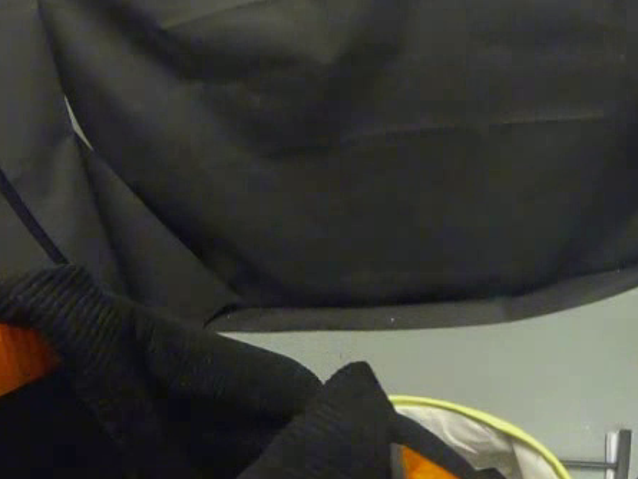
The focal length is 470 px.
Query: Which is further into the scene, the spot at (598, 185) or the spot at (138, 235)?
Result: spot at (138, 235)
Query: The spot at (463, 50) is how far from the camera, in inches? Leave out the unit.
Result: 27.4
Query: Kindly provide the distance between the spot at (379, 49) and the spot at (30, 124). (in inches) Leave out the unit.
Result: 29.4
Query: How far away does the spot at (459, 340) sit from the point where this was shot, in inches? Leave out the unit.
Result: 41.5
